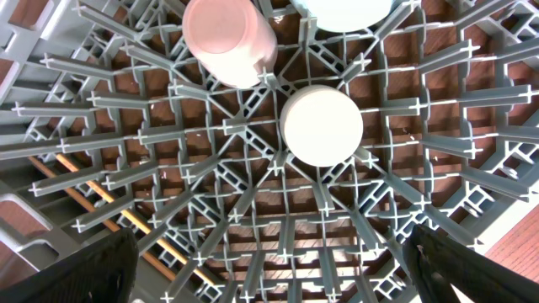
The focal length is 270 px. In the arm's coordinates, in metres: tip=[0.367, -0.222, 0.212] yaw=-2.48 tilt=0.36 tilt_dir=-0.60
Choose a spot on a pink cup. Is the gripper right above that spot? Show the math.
Pink cup: at (231, 40)
Going straight down, the gripper lands at: (289, 166)
Gap right in the picture: about -0.039 m
Gap up in the picture: about 0.104 m
Picture right, in the arm's axes = (cos(yaw), sin(yaw)) = (cos(-2.48), sin(-2.48)) = (-0.789, -0.614)
Picture up, in the arm's axes = (-sin(yaw), cos(yaw)) = (0.614, -0.789)
Move = gap right * picture right + gap up * picture up = -0.039 * (-0.789, -0.614) + 0.104 * (0.614, -0.789) = (0.095, -0.058) m
New position = tip + move = (0.367, -0.222) + (0.095, -0.058) = (0.462, -0.280) m
Distance to move = sqrt(0.095^2 + (-0.058)^2) = 0.111 m
Lined up (within 0.02 m)? 0.111 >= 0.02, so no
